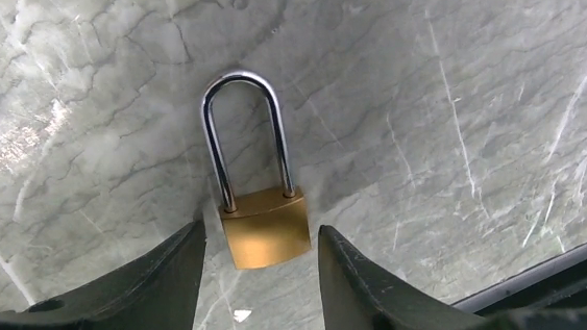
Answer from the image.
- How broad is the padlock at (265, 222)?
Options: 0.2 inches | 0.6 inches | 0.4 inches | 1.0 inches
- 1.0 inches
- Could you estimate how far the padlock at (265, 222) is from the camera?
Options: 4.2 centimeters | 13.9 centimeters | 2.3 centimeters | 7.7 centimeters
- 13.9 centimeters
